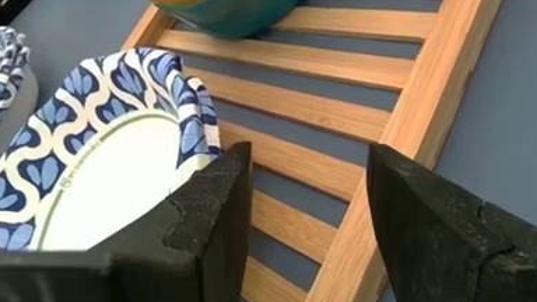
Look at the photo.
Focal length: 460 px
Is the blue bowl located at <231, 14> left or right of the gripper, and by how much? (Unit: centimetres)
Left by 3.4 cm.

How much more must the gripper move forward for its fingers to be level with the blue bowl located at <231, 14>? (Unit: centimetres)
Approximately 16.7 cm.

